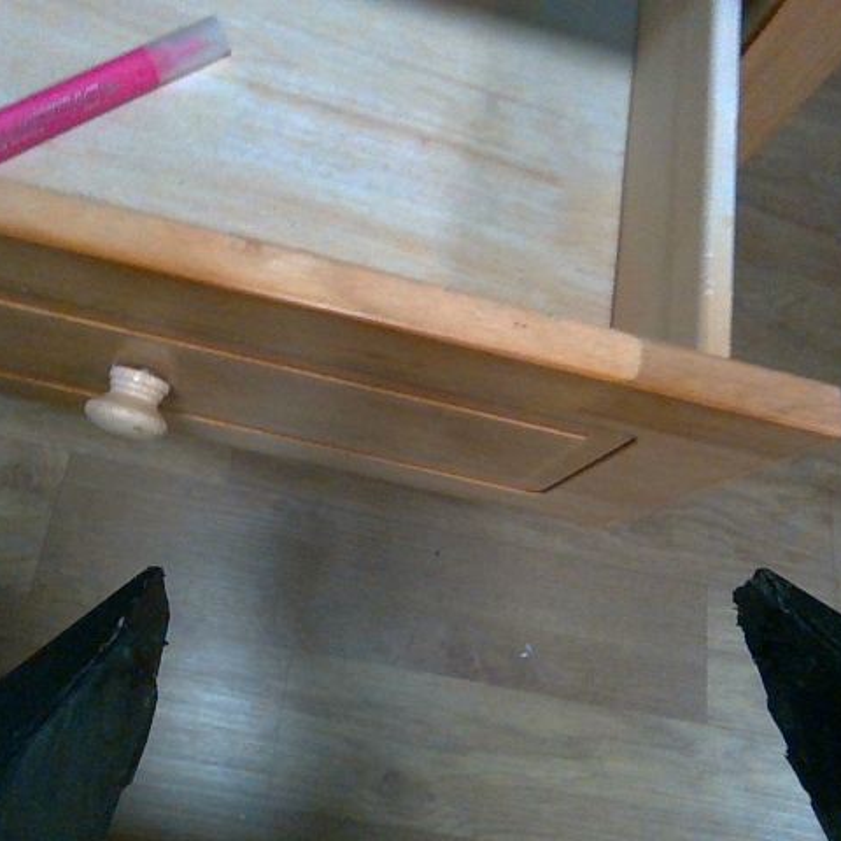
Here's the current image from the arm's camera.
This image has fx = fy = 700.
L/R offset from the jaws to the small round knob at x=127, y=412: left 8.6 cm
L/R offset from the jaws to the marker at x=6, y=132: left 15.3 cm
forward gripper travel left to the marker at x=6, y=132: 20.8 cm
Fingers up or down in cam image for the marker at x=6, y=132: up
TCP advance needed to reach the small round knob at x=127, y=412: 10.7 cm
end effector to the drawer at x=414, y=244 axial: 21.3 cm
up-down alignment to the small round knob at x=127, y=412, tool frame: down 3.0 cm
